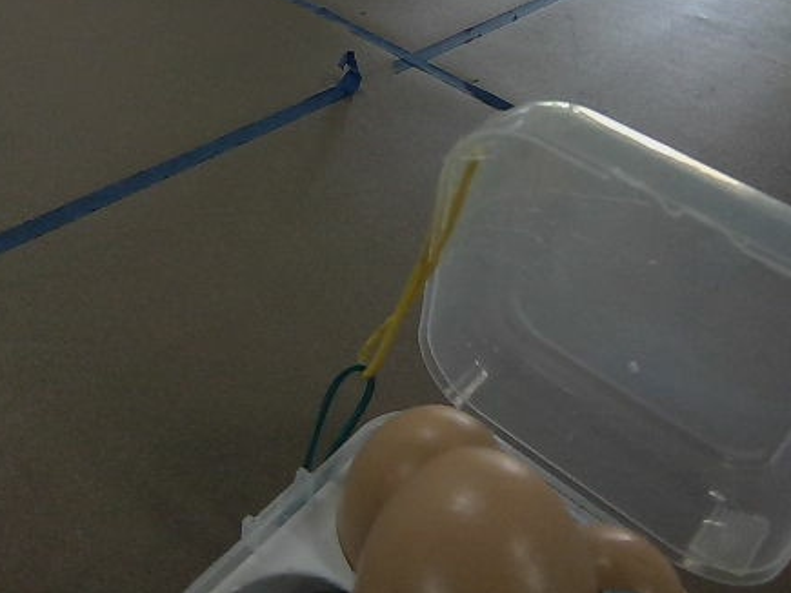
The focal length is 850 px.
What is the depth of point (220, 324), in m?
0.302
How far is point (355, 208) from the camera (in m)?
0.372
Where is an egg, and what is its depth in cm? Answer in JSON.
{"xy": [422, 432], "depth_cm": 19.8}
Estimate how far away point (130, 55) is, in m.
0.444
